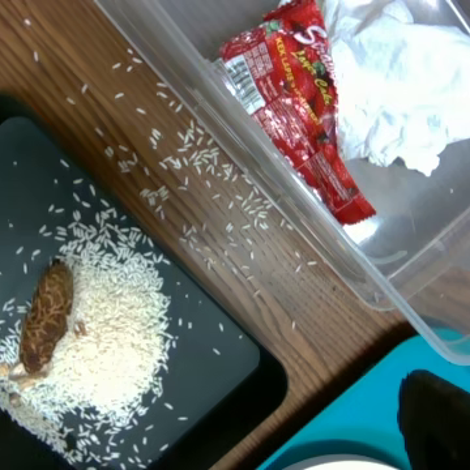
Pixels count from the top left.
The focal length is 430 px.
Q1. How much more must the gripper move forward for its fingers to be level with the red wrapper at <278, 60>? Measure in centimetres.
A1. roughly 19.5 cm

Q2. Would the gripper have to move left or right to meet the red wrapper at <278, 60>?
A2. right

